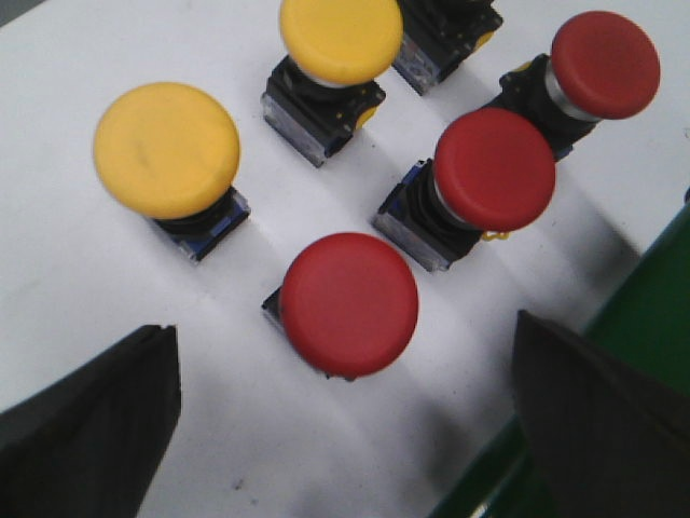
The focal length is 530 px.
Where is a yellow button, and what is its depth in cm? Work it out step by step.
Location: (166, 142)
Opposite edges: (103, 118), (231, 182)
Apparent size = √((231 - 103)² + (182 - 118)²) = 143 px
Actual size ≈ 3.7 cm
Distance = focal length · actual size / apparent size = 530 · 3.7 / 143 = 13.7 cm
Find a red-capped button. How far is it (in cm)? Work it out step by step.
Location: (348, 291)
Opposite edges: (299, 254), (399, 354)
Apparent size = √((399 - 299)² + (354 - 254)²) = 141 px
Actual size ≈ 3.8 cm
Distance = focal length · actual size / apparent size = 530 · 3.8 / 141 = 14.3 cm
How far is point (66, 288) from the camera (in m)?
0.198
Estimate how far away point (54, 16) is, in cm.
22.2
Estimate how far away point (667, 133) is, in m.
0.264
